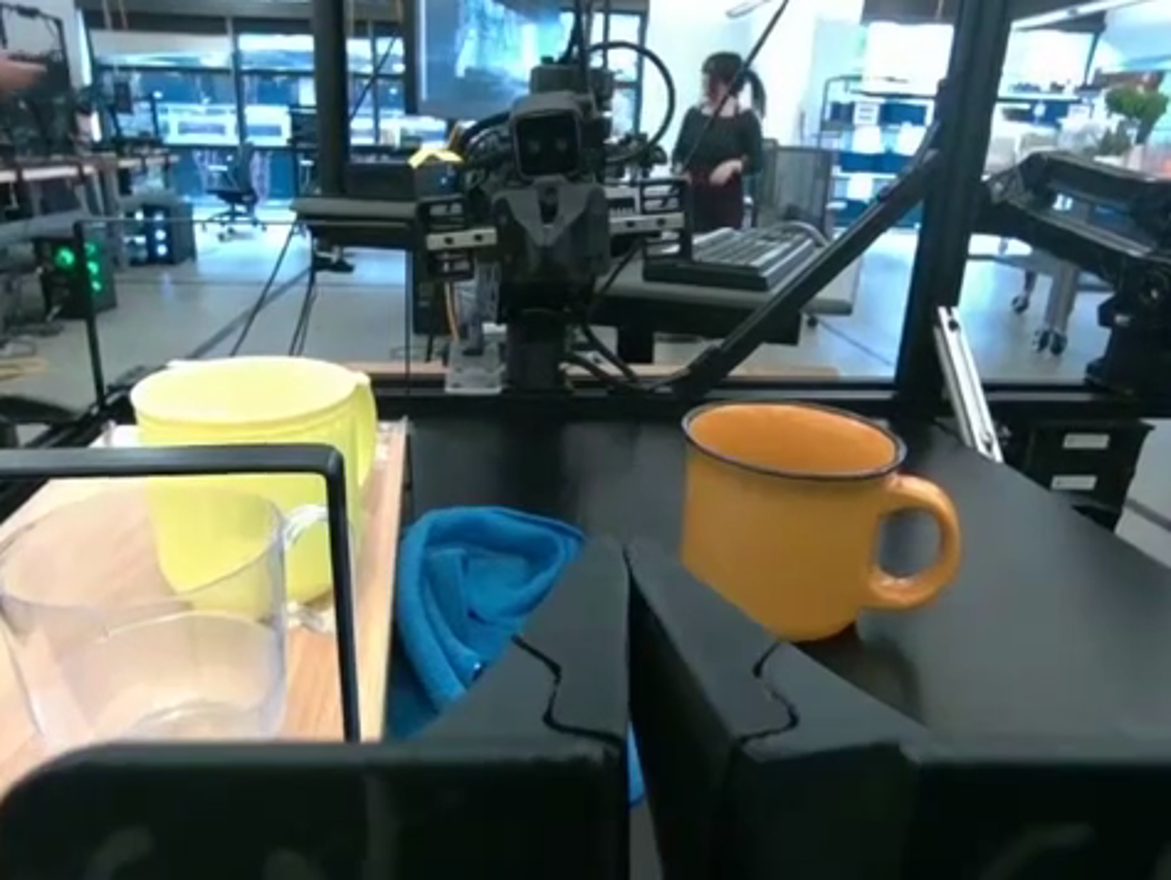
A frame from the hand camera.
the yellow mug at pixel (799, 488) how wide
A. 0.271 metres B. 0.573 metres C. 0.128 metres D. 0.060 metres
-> C
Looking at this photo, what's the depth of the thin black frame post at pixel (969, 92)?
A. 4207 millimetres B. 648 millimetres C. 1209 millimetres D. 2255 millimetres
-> B
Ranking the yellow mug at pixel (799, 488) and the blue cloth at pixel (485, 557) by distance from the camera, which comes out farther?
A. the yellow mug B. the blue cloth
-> B
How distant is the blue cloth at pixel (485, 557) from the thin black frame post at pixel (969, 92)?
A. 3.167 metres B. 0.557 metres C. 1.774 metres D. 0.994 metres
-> B
